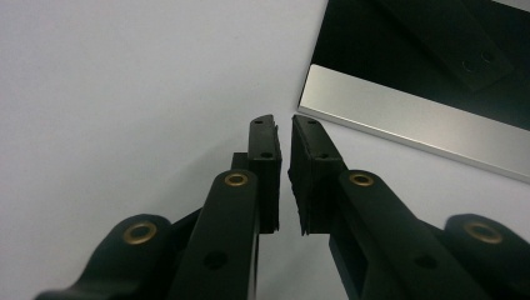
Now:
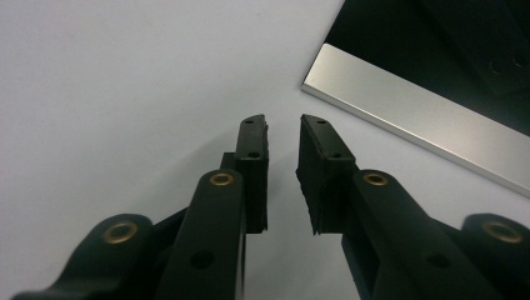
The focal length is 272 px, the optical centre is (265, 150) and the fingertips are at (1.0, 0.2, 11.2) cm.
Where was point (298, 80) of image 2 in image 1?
[291, 101]
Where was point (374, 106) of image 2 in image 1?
[366, 117]
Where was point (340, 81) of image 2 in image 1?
[332, 99]
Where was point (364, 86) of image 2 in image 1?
[355, 100]
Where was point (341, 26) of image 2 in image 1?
[324, 47]
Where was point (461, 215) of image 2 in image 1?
[445, 216]
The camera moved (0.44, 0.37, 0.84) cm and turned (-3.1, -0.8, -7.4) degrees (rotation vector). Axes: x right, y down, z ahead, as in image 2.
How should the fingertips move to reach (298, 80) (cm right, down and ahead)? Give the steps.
Same point in image 1: (291, 101)
Lens distortion: small
Without the rotation = (291, 101) rotated by (3.1, 0.8, 7.4) degrees = (302, 90)
Disparity in y = 90 - 80 = 10 px
Pixels from centre = 90 - 150 = -60 px
Depth = (focal length * move down - pixels from centre * move ahead) / disparity = (272 * 0.37 - (-60) * 0.84) / 10 = (100.64 - (-50.4)) / 10 = 151.04 / 10 = 15.1 cm
Right of the camera = (x - centre x) * depth / focal length = (298 - 265) * 15.1 / 272 = 1.8 cm
Down from the camera = (y - centre y) * depth / focal length = (80 - 150) * 15.1 / 272 = -3.9 cm
Offset = (right, down, depth) - fingertips = (1.8, -3.9, 15.1) - (1.0, 0.2, 11.2) = (0.8, -4.1, 3.9) cm
Would the fingertips close on that exact spot? no
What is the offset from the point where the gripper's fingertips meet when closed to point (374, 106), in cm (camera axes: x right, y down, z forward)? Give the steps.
Same point in image 1: (366, 117)
Lens distortion: small, but the shift is too small to rely on once the turn is undone
Depth by eye ~ 14.2 cm
Right of the camera = (x - centre x) * depth / focal length = (374 - 265) * 14.2 / 272 = 5.7 cm
Down from the camera = (y - centre y) * depth / focal length = (106 - 150) * 14.2 / 272 = -2.3 cm
Offset = (right, down, depth) - fingertips = (5.7, -2.3, 14.2) - (1.0, 0.2, 11.2) = (4.7, -2.5, 3.0) cm
Would the fingertips close on that exact spot? no
